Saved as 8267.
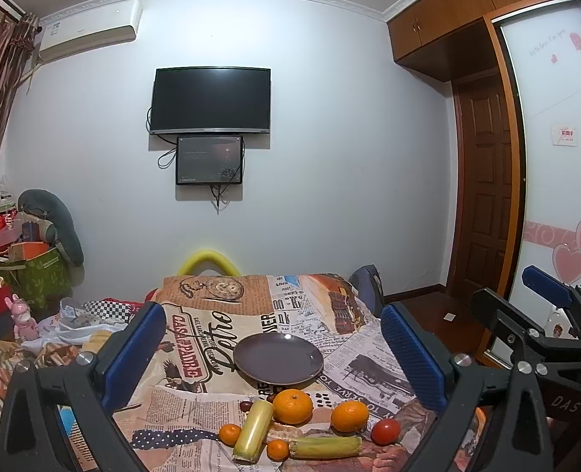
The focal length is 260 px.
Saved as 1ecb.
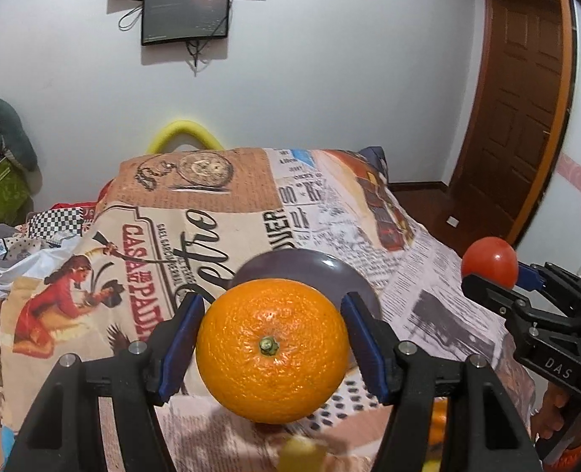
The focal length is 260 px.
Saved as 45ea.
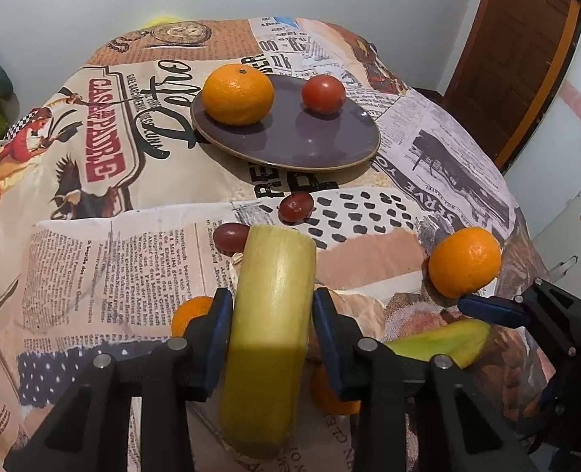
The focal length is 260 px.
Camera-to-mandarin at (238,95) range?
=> Around 0.19 m.
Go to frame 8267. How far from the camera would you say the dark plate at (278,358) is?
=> Around 0.52 m.
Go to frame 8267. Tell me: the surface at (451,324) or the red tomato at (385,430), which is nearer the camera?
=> The red tomato at (385,430).
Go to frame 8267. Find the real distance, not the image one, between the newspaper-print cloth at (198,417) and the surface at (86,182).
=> Around 1.57 m.
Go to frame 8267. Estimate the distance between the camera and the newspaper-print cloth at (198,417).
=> Around 0.33 m.
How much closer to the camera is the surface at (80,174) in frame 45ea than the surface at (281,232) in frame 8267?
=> 1.49 m.
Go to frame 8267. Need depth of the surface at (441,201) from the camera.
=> Around 2.03 m.
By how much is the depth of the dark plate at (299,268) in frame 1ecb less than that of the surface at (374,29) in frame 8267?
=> 1.20 m.
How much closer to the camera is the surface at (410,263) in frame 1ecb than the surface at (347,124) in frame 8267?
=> 1.24 m.
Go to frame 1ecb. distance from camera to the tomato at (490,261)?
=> Around 0.13 m.
